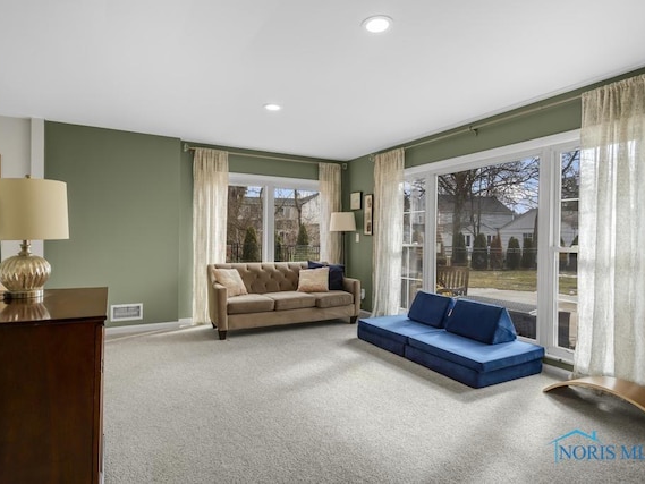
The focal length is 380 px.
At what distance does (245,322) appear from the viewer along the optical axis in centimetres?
459

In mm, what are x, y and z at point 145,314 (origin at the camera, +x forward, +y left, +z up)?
(4831, 2276, -933)

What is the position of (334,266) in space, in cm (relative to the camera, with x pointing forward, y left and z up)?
(558, -18, -37)

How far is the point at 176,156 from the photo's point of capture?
16.5 feet

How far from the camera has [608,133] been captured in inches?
120

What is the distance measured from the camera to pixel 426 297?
14.6ft

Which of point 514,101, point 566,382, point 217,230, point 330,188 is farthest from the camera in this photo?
point 330,188

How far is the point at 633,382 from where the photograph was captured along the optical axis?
112 inches

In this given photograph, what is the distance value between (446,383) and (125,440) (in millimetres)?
2431

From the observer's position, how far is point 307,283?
5394 millimetres

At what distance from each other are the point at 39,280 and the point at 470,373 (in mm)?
3037

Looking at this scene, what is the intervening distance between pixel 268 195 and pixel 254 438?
4183 millimetres

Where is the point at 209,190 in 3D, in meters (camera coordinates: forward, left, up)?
(5.32, 1.60, 0.72)

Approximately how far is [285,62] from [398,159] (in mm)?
2751

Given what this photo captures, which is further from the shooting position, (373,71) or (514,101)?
(514,101)

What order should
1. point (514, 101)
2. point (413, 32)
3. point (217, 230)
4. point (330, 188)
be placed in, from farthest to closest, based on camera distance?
point (330, 188) → point (217, 230) → point (514, 101) → point (413, 32)

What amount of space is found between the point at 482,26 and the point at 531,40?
41cm

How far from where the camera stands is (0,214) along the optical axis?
155 centimetres

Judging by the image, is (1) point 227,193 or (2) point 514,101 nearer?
(2) point 514,101

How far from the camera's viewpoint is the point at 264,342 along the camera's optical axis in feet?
14.4

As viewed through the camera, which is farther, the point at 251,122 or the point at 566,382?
the point at 251,122

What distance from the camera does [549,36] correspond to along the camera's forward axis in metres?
2.49

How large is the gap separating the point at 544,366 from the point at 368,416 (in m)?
2.01
